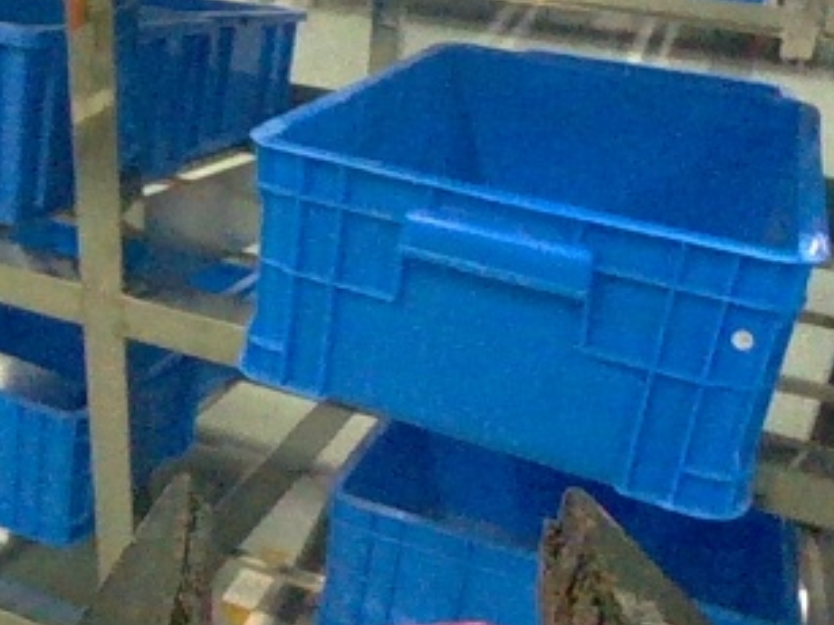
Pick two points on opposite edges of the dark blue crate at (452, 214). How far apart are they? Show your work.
True span ≈ 31.1 cm
Edges: (258, 154), (792, 320)
Span in pixels = sqrt((792 - 258)^2 + (320 - 154)^2) = 559 px
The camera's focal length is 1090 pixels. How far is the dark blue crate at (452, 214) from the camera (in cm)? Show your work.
Distance = focal length * true span / span in pixels = 1090 * 31.1 / 559 = 60.6 cm
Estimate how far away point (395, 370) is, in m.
0.666
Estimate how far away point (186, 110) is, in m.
1.191
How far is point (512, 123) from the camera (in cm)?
95.6
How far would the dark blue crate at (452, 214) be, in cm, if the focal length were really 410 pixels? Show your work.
Distance = focal length * true span / span in pixels = 410 * 31.1 / 559 = 22.8 cm
